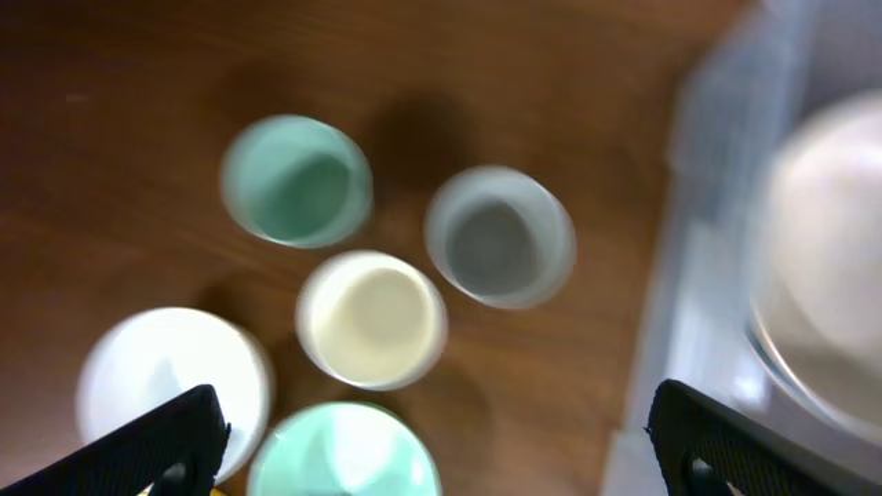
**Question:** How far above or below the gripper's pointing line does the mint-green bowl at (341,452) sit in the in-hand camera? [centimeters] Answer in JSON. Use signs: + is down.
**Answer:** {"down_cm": 20.8}

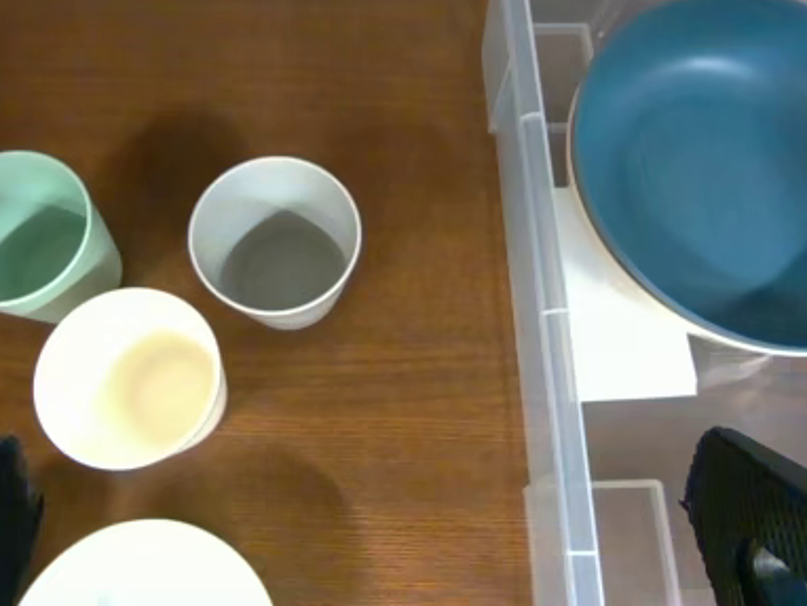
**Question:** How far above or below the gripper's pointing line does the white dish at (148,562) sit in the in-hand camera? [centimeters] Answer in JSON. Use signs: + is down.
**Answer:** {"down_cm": 21.2}

